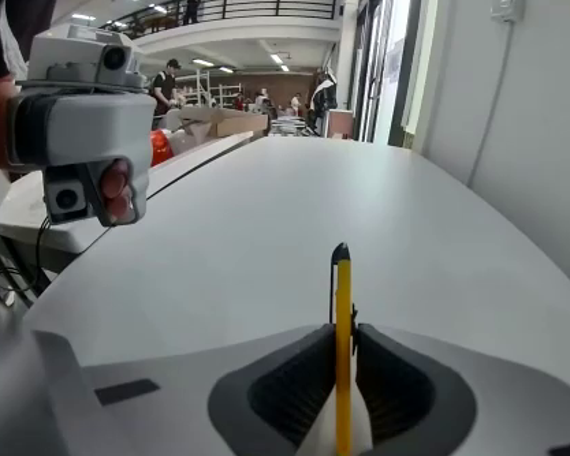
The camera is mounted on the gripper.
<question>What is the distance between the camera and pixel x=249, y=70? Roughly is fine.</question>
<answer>5.34 meters</answer>
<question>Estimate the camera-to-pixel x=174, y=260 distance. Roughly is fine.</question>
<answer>0.21 meters</answer>
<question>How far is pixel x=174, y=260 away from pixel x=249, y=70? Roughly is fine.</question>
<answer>7.01 meters</answer>
